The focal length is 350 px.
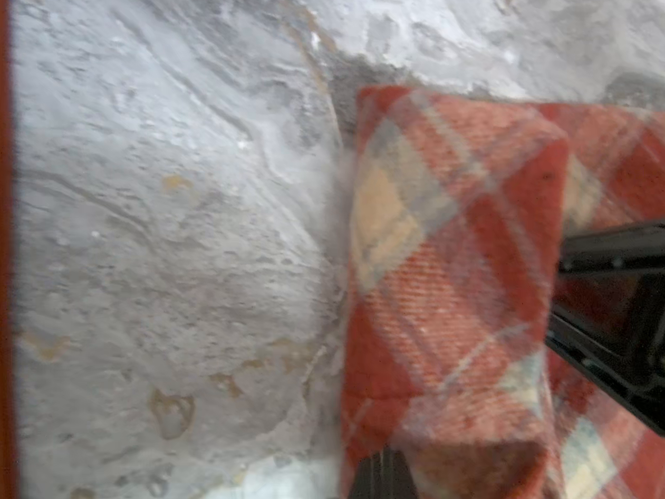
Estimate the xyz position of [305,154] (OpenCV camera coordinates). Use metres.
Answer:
(-0.010, -0.035, 0.146)

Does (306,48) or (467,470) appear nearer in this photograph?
(467,470)

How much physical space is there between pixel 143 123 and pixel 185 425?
97mm

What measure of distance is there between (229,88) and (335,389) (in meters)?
0.12

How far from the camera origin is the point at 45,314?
12.2 centimetres

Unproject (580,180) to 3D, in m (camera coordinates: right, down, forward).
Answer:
(0.121, -0.031, 0.158)

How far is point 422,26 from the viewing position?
0.544 ft

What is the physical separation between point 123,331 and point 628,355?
0.17 meters

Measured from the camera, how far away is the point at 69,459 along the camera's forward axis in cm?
11.8

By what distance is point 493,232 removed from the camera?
109 millimetres

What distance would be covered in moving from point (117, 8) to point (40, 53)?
0.03 metres

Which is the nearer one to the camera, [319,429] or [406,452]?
[406,452]

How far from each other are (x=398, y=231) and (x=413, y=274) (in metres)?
0.01

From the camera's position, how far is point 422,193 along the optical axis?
0.11 metres

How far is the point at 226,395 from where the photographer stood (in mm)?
130

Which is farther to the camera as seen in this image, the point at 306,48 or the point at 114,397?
the point at 306,48

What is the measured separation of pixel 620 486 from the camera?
13.9 cm

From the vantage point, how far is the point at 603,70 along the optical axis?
0.19 m

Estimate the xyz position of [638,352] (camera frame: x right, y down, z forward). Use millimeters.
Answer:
(104, 33, 105)

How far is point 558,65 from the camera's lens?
0.606ft

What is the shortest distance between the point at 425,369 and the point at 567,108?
0.472 ft
